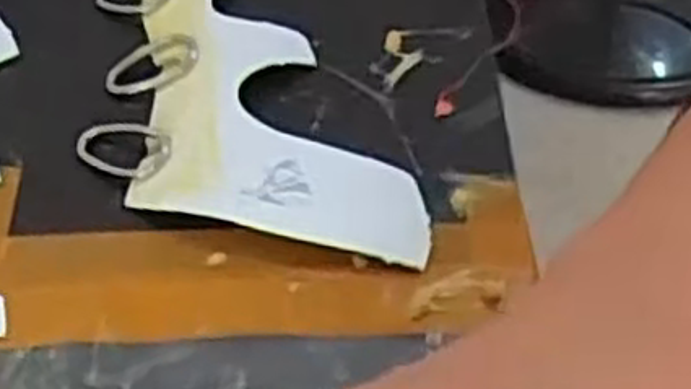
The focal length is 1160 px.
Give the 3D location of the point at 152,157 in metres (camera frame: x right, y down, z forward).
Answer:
(-0.064, -0.012, 0.377)

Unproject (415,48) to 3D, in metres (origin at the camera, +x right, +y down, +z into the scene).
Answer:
(0.024, -0.051, 0.410)

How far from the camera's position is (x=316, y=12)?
417 mm

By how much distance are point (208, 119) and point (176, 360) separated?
0.088m

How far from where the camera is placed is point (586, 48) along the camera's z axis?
1.386 m

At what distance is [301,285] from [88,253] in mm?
69

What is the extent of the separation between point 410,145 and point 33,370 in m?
0.140

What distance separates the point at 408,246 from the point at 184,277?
6.9 centimetres

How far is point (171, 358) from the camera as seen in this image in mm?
332

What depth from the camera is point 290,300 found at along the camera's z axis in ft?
1.126

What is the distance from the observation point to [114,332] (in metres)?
0.338

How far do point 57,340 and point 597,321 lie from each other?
6.21 inches

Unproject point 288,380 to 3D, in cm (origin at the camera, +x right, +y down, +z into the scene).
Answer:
(-1.6, 5.3, 32.7)

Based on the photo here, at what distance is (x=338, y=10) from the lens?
41.9 cm

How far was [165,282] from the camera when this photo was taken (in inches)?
13.68

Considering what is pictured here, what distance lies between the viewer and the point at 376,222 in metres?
0.355

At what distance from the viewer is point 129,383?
1.074 feet
